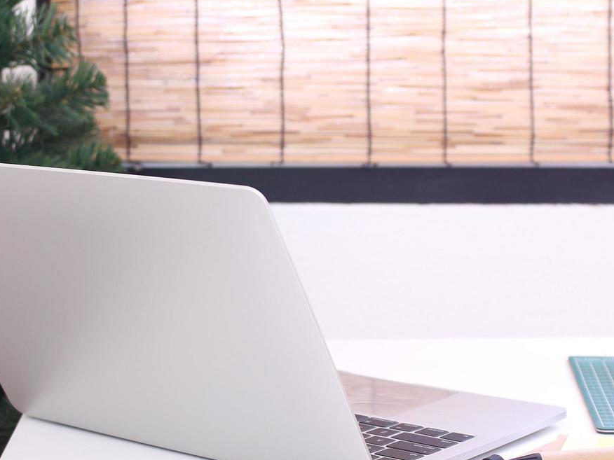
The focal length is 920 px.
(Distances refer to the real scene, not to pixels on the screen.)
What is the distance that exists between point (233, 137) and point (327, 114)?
0.69 ft

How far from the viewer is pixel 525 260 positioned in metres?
1.97

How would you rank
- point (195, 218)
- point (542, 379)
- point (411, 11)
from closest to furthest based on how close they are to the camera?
point (195, 218) < point (542, 379) < point (411, 11)

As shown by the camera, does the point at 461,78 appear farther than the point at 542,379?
Yes

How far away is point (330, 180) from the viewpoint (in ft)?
6.49

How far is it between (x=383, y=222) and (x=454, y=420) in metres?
1.12

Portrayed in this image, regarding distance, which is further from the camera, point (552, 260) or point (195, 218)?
point (552, 260)

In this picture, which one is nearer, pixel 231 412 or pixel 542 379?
pixel 231 412

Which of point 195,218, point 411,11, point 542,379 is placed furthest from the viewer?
point 411,11

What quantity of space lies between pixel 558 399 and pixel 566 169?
108cm

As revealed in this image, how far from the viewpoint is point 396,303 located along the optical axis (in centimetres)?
199

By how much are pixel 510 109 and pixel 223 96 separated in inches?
24.1

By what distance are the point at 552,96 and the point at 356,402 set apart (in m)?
1.20

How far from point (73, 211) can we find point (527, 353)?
2.21 ft

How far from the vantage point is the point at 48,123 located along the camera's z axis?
5.16 feet

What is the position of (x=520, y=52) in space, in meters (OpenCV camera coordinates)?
(0.45, -0.38, 1.93)

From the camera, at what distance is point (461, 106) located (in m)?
1.95

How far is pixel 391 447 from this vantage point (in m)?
0.79

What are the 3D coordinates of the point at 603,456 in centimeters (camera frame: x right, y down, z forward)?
(22, 17, 67)

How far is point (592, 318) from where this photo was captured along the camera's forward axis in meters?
1.98

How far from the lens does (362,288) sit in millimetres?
1991

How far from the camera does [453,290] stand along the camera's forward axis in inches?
78.1

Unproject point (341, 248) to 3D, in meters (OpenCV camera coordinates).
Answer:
(0.07, 0.04, 1.98)
